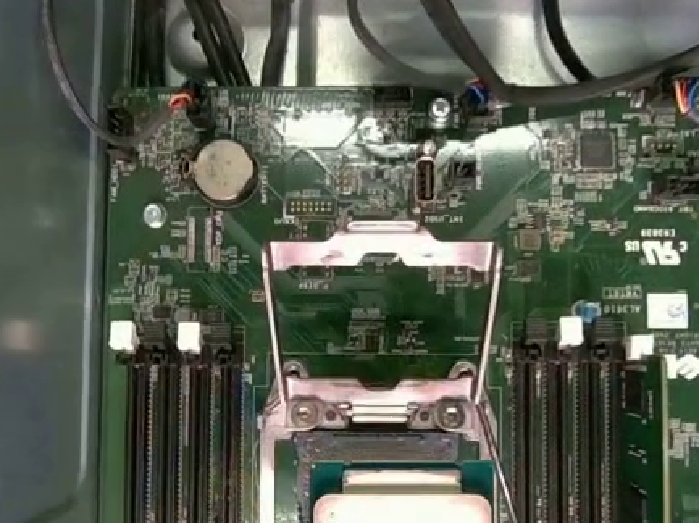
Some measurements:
Measured from the camera, the cpu cover at (x=381, y=247) is 6.3 inches away.
In camera coordinates, the spot at (x=528, y=37) has a depth of 9.1 inches.
From where the picture was taken, the spot at (x=672, y=265) is about 8.1 inches away.
Seen from the camera, the spot at (x=200, y=431) lies at a depth of 8.0 inches.
